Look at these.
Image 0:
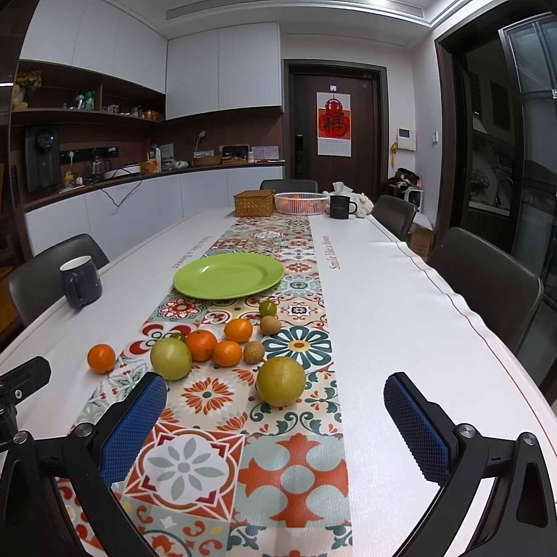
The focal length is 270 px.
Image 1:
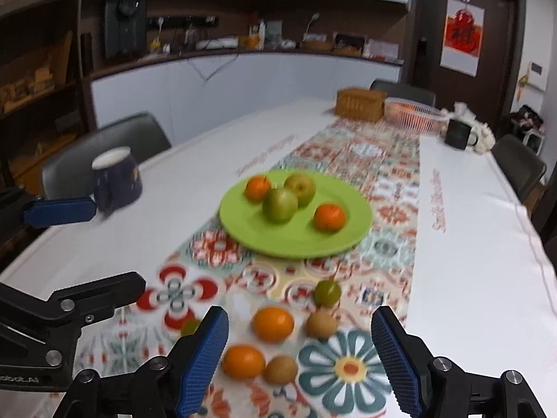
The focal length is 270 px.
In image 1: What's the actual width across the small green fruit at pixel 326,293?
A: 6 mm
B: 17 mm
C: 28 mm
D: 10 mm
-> C
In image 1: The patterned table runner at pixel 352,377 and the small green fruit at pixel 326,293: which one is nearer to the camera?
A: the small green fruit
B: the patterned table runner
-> B
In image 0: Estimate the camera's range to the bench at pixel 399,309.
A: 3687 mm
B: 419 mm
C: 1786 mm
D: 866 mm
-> B
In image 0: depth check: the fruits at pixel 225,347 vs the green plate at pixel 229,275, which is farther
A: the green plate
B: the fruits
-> A
